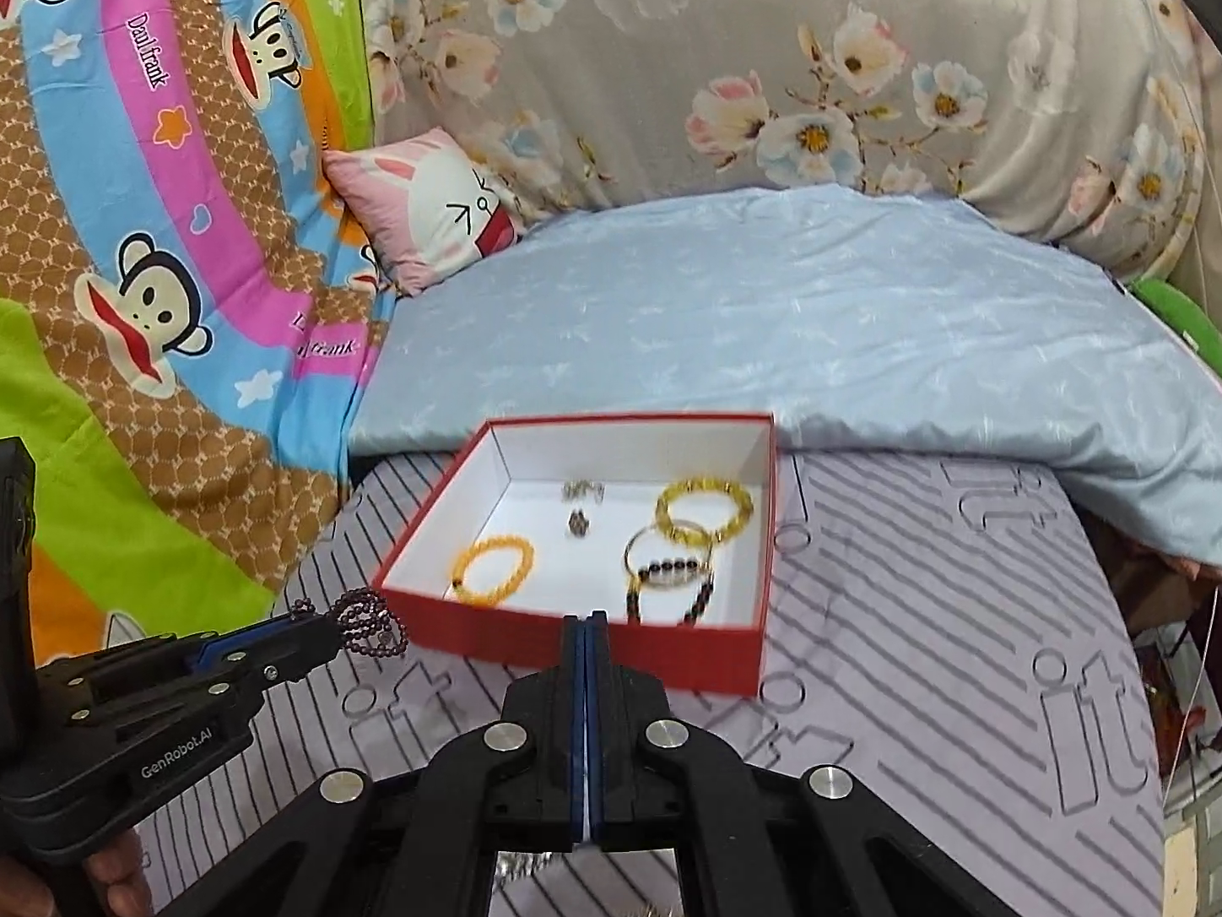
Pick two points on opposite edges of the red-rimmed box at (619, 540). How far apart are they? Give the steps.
Actual span ≈ 24.7 cm
Edge pixels: (412, 520), (771, 556)
Apparent span = √((771 - 412)² + (556 - 520)²) = 361 px
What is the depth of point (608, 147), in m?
0.93
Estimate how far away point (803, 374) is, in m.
0.43
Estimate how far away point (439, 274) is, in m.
0.91
